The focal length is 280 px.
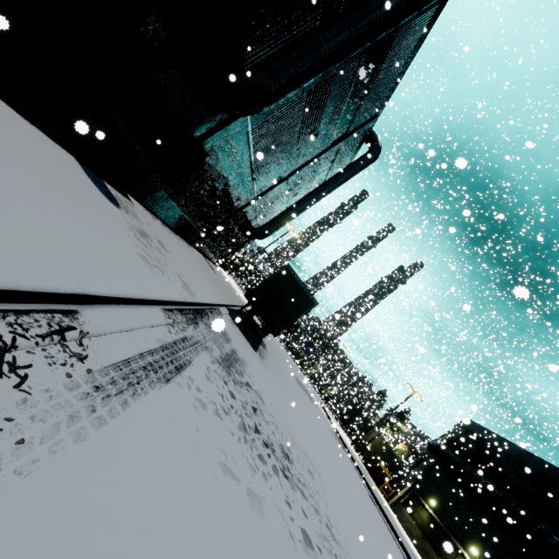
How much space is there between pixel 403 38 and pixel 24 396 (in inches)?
678

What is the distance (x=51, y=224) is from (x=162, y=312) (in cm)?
248

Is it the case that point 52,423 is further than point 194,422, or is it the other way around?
point 194,422

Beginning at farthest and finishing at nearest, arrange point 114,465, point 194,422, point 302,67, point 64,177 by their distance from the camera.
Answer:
point 302,67 → point 64,177 → point 194,422 → point 114,465

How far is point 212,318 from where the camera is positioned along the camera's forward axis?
387 inches

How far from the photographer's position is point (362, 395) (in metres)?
65.0

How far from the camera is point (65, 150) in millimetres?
5945

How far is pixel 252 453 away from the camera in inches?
197

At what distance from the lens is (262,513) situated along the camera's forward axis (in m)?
3.89

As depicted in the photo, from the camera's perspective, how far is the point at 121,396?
285 centimetres

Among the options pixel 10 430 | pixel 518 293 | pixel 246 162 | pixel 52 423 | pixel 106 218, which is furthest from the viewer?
pixel 246 162

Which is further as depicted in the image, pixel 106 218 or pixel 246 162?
pixel 246 162

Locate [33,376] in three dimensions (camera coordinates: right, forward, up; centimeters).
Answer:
(-186, 212, -74)

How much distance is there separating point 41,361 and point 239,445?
11.5ft

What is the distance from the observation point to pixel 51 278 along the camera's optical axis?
2.56 m

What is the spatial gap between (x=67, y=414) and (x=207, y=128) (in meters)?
9.45

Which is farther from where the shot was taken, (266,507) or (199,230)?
(199,230)

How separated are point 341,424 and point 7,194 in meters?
58.1

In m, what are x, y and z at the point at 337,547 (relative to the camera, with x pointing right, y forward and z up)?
(1.21, 5.82, -5.58)

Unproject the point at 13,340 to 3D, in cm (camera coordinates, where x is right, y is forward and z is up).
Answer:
(-197, 207, -45)

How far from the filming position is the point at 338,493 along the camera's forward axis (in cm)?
948

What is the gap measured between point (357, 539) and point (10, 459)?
31.2 feet

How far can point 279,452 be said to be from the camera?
652 centimetres
